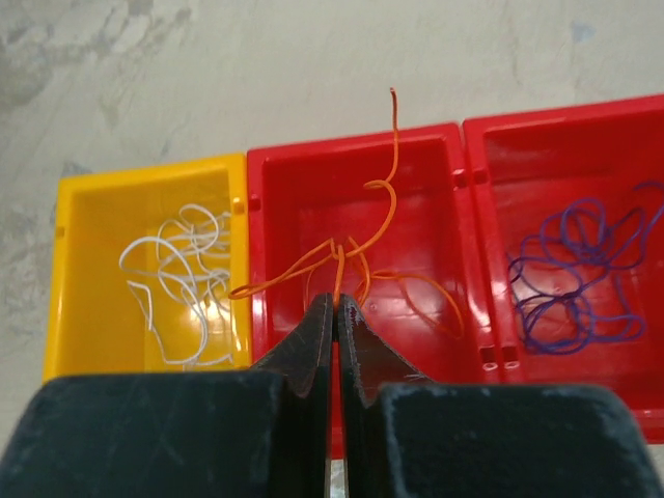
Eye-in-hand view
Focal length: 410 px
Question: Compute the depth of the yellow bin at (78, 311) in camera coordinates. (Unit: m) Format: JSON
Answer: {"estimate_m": 0.237}

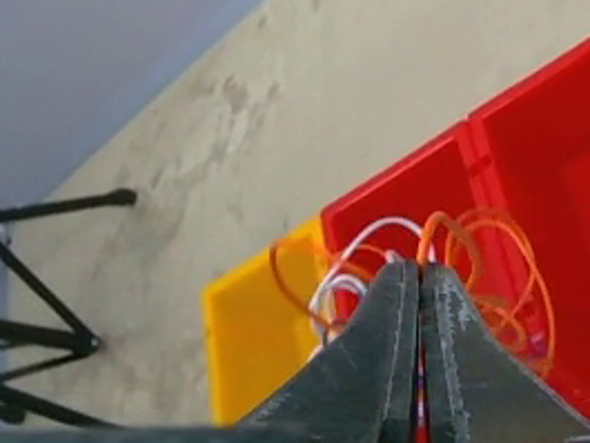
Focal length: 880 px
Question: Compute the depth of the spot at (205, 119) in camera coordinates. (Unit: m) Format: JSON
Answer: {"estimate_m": 0.833}

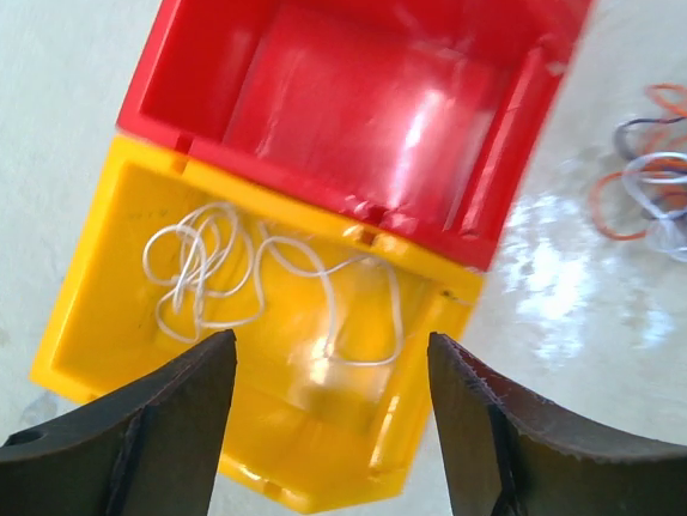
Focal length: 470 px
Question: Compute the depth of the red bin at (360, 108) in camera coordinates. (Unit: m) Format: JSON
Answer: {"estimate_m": 0.267}

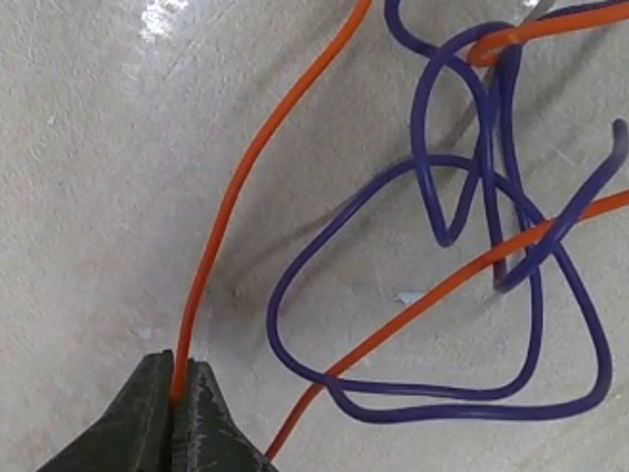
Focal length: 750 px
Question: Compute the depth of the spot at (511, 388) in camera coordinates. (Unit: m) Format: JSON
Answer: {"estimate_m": 0.156}

